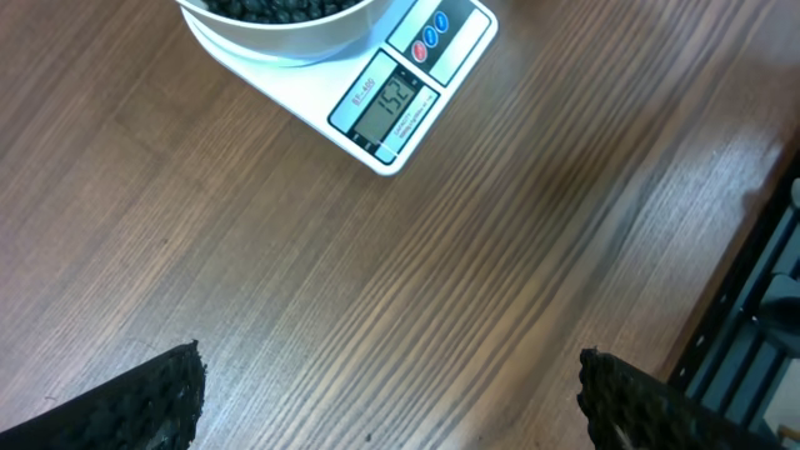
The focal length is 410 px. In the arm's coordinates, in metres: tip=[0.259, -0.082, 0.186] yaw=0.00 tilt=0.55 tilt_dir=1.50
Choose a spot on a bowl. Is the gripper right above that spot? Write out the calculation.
Bowl: pixel (313, 39)
Where the gripper would land: (387, 299)
Error right in the picture ≈ -0.043 m
Error up in the picture ≈ 0.141 m
Picture right, in the arm's axes = (cos(yaw), sin(yaw)) = (cos(0.00), sin(0.00)) = (1.000, 0.000)
Picture up, in the arm's axes = (-sin(yaw), cos(yaw)) = (0.000, 1.000)
Move = error right × picture right + error up × picture up = -0.043 × (1.000, 0.000) + 0.141 × (0.000, 1.000) = (-0.043, 0.141) m
Target = tip + move = (0.259, -0.082) + (-0.043, 0.141) = (0.216, 0.059) m
Length of the move = √((-0.043)² + 0.141²) = 0.147 m
Lined up (within 0.02 m)? 0.147 ≥ 0.02, so no
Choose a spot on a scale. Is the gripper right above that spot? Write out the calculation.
Scale: pixel (370, 95)
Where the gripper would land: (387, 299)
Error right in the picture ≈ -0.015 m
Error up in the picture ≈ 0.143 m
Picture right, in the arm's axes = (cos(yaw), sin(yaw)) = (cos(0.00), sin(0.00)) = (1.000, 0.000)
Picture up, in the arm's axes = (-sin(yaw), cos(yaw)) = (0.000, 1.000)
Move = error right × picture right + error up × picture up = -0.015 × (1.000, 0.000) + 0.143 × (0.000, 1.000) = (-0.015, 0.143) m
Target = tip + move = (0.259, -0.082) + (-0.015, 0.143) = (0.244, 0.061) m
Length of the move = √((-0.015)² + 0.143²) = 0.144 m
Lined up (within 0.02 m)? 0.144 ≥ 0.02, so no
